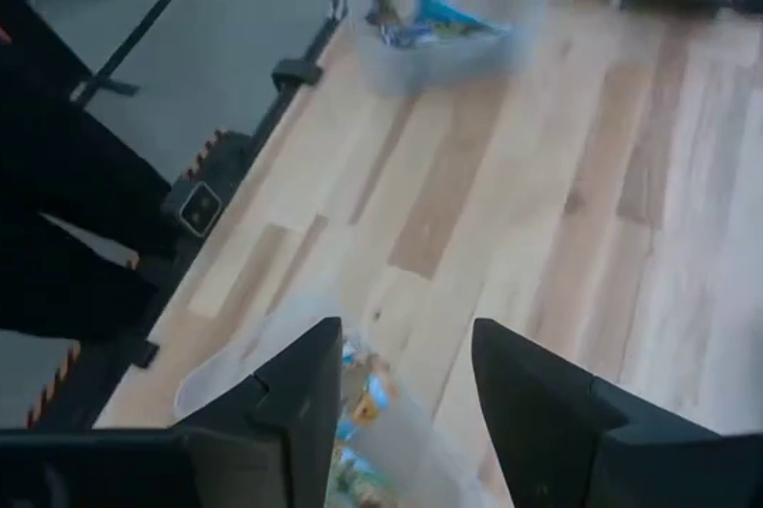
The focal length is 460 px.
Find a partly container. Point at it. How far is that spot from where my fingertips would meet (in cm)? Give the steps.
Where the fingertips would meet: pixel (409, 335), depth ~ 10.9 cm
Partly container: pixel (401, 69), depth ~ 49.5 cm
Forward = object depth - fingertip depth = 49.5 - 10.9 = 38.6 cm
Right of the fingertips ~ 3.0 cm
Down from the fingertips ~ -22.1 cm
Distance = sqrt(forward**2 + right**2 + down**2) = sqrt(38.6**2 + 3.0**2 + (-22.1)**2) = 44.6 cm
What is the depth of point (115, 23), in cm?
210.9
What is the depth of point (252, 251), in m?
0.459
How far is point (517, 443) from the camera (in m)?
0.081
